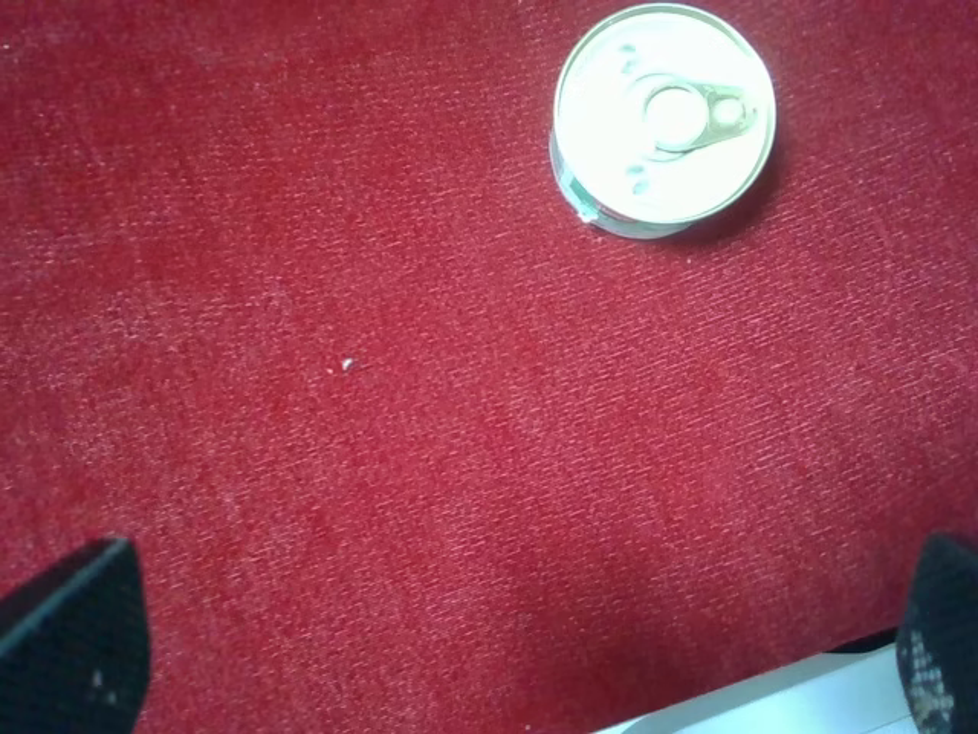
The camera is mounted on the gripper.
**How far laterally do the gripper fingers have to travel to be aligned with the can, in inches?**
2 right

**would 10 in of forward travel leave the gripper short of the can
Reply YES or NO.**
NO

